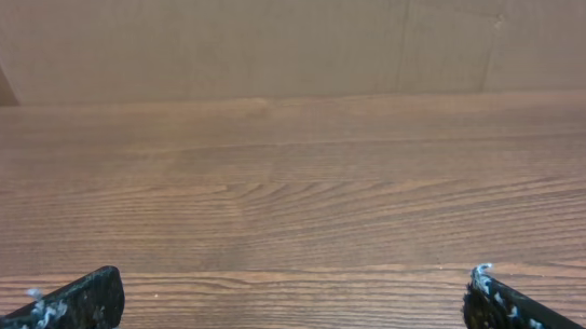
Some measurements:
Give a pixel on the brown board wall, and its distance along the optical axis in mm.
275,24, 553 millimeters
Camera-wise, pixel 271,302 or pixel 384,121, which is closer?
pixel 271,302
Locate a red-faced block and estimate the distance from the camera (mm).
Not in the image.
